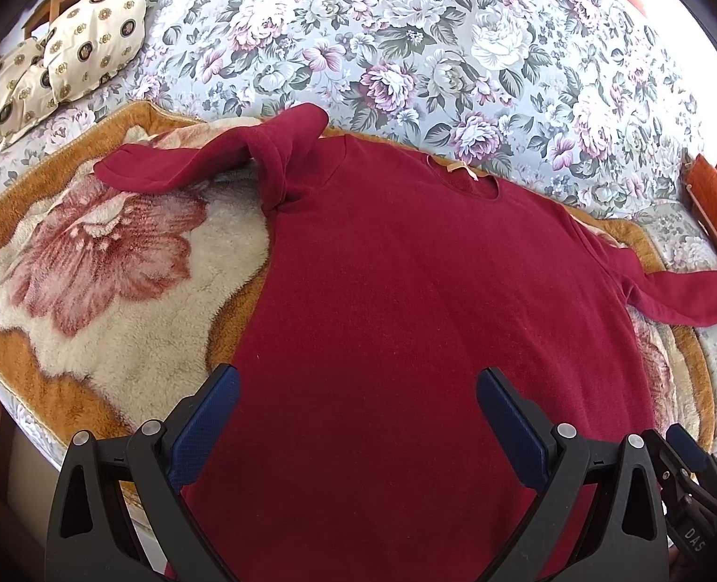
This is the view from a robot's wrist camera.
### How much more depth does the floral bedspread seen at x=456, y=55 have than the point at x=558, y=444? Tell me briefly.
0.250m, approximately.

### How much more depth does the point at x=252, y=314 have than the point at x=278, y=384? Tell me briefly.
0.021m, approximately.

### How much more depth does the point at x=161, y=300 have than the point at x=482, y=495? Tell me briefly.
0.048m, approximately.

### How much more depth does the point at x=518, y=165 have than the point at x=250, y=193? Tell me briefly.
0.142m, approximately.

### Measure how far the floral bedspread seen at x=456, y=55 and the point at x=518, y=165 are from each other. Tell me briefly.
Straight line: 0.202m.

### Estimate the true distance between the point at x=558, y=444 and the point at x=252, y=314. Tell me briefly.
Close to 0.157m.

